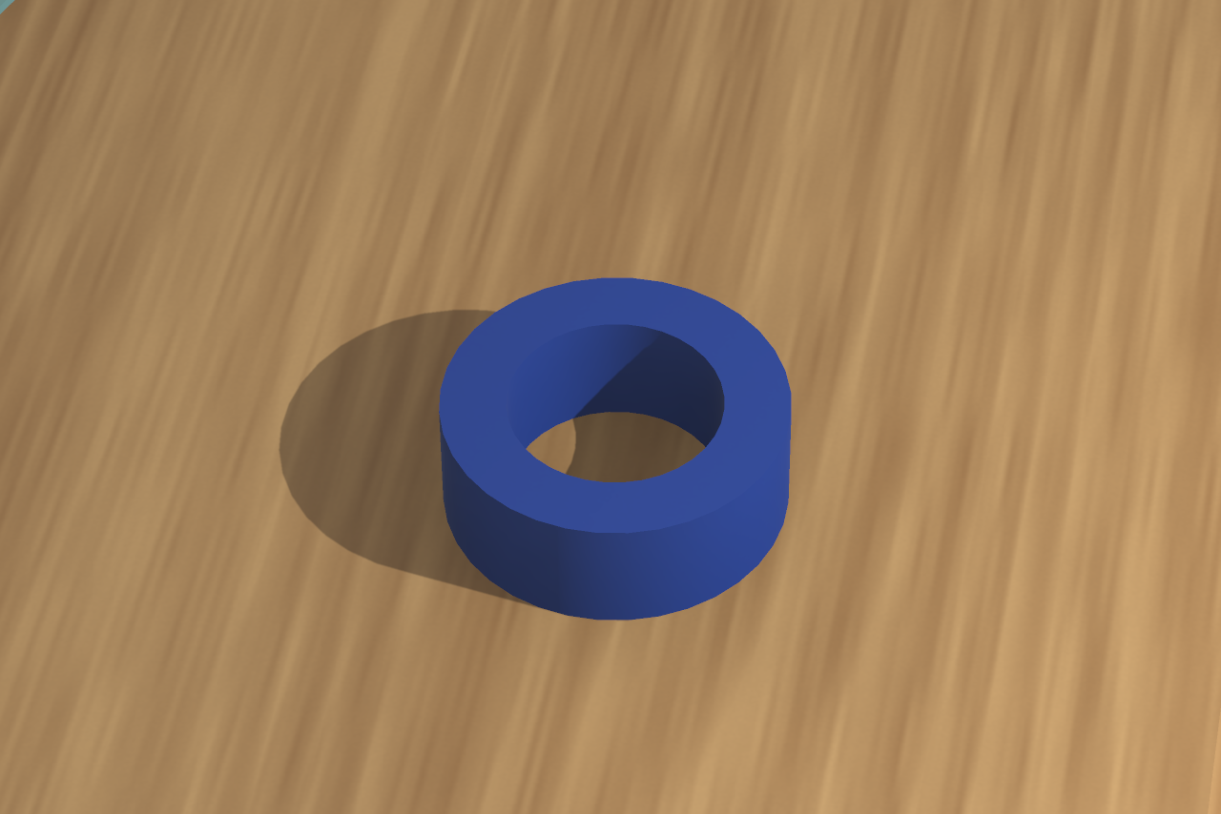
the camera and the spot at x=721, y=573 more than 120 cm apart?
1. Yes 2. No
2.
Any idea how far the spot at x=258, y=115 is from the spot at x=1073, y=461?
1. 14.8 cm 2. 50.5 cm 3. 27.4 cm 4. 93.3 cm
1.
From the camera, how far is the spot at x=258, y=115?
1. 43.4 cm 2. 25.6 cm 3. 15.0 cm 4. 73.8 cm
4.
What's the distance between the spot at x=517, y=396 and the spot at x=1109, y=279?
1. 30.1 cm 2. 17.3 cm 3. 10.0 cm 4. 52.3 cm
3.
Tell me how far into the scene the spot at x=1109, y=279 sits, measured from the camera.
1. 180.1 cm 2. 286.8 cm 3. 71.1 cm 4. 113.1 cm
3.
